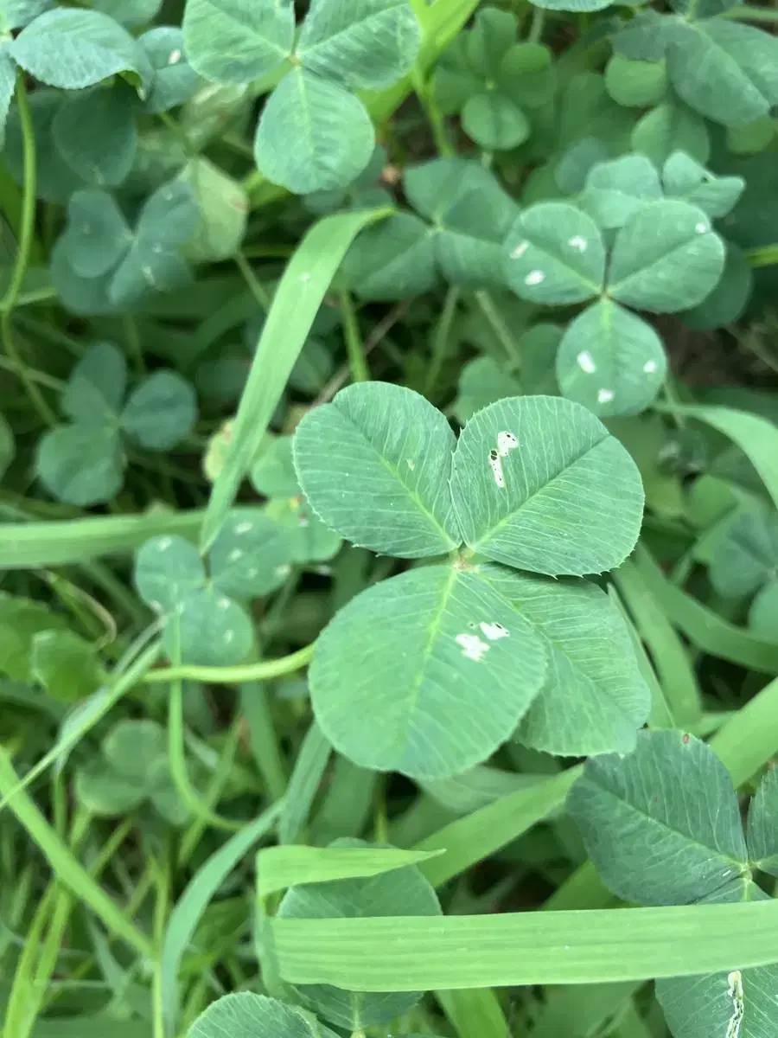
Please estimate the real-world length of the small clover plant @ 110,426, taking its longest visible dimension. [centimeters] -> 2.1
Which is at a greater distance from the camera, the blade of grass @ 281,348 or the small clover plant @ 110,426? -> small clover plant
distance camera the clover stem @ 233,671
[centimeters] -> 12.6
